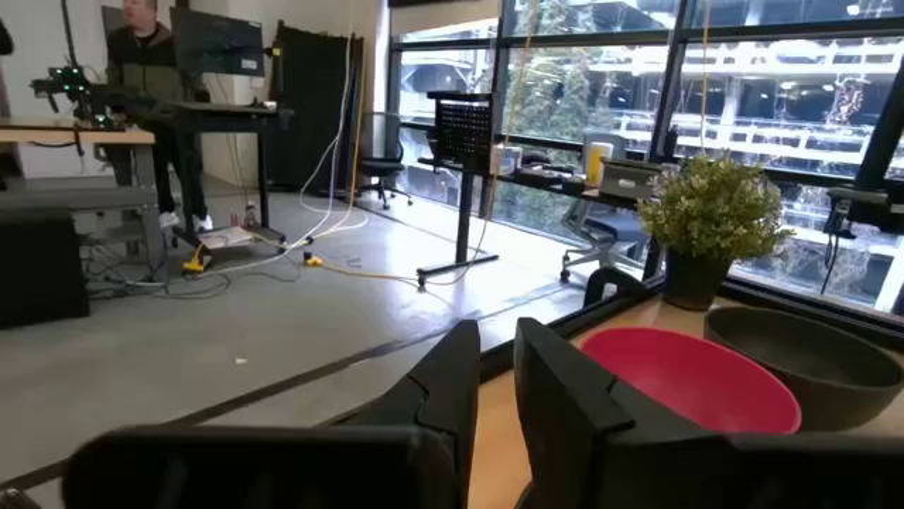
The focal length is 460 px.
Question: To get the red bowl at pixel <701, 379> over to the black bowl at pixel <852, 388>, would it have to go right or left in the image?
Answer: Right

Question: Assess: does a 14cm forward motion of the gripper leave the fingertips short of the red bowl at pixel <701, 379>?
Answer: Yes

